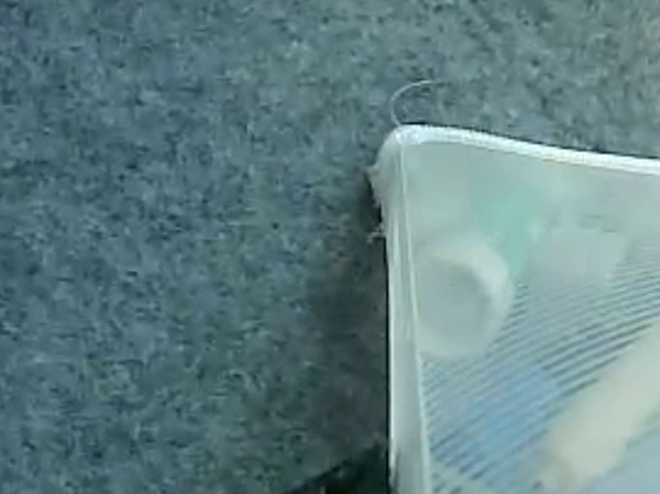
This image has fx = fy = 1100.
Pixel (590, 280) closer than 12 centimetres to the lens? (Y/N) N
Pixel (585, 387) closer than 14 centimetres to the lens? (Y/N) N
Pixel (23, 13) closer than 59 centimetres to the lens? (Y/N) Y
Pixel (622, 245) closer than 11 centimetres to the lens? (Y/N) N
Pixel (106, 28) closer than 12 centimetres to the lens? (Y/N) N
